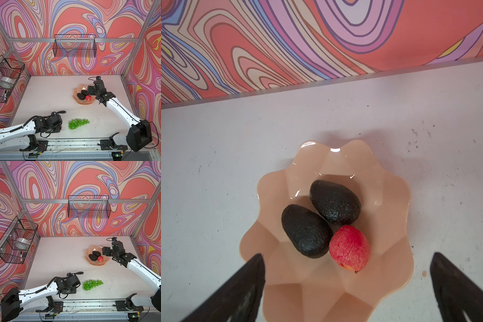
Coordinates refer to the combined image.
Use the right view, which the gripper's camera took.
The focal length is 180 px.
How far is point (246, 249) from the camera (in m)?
0.262
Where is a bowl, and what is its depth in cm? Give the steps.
Pixel: (390, 195)
Opposite edges: (245, 233), (406, 229)
Size in pixels = √((406 − 245)² + (233 − 229)²) = 161 px
Real size ≈ 23.7 cm
Depth = focal length × real size ÷ size in pixels = 180 × 23.7 ÷ 161 = 26.5 cm
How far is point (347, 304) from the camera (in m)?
0.230
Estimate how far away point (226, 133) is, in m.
0.465
